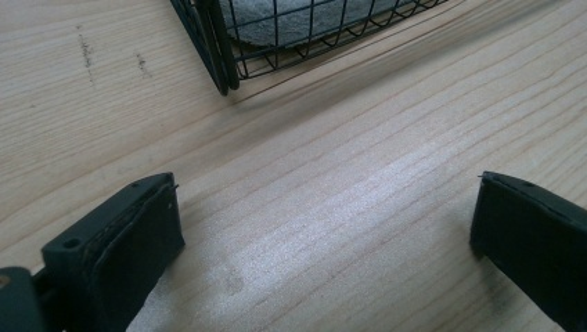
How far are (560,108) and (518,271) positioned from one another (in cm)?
8.5

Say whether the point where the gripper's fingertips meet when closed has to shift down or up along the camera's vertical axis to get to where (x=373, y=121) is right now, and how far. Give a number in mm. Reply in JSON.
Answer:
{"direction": "up", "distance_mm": 25}

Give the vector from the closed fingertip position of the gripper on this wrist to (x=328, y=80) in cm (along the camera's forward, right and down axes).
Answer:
(1.4, 0.5, -4.4)

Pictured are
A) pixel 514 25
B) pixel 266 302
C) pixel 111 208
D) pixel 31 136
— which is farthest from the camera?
pixel 514 25

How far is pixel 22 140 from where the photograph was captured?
0.12 meters

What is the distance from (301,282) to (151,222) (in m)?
0.05

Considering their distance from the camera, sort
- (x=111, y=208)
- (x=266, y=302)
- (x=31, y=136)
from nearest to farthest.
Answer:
(x=111, y=208)
(x=266, y=302)
(x=31, y=136)

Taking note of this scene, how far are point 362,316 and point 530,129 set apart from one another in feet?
0.32

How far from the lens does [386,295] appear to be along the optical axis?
90 mm

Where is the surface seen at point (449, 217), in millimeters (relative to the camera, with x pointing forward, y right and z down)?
(101, 52, 17)

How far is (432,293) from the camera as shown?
0.09m

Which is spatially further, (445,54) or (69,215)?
(445,54)

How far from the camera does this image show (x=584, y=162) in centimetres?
10.9

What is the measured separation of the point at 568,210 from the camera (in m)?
0.06

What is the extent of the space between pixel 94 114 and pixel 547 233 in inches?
5.92

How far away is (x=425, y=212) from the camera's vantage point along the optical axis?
4.00 inches

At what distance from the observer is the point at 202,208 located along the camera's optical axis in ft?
0.34

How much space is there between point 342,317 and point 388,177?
0.05 meters

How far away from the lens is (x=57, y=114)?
0.12 metres

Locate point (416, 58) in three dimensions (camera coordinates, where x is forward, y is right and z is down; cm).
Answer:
(13.2, 5.4, -4.8)

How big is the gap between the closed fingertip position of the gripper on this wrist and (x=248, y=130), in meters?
0.03

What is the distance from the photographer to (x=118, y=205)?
0.214ft

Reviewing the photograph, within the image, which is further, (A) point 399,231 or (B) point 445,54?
(B) point 445,54

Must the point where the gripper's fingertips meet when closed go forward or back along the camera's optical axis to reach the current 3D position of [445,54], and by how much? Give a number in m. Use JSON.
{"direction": "forward", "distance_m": 0.020}

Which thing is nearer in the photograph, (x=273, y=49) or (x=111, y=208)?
(x=111, y=208)

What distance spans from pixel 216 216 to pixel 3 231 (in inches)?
2.78

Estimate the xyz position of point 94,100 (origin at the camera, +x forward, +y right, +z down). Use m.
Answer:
(0.123, -0.082, -0.027)
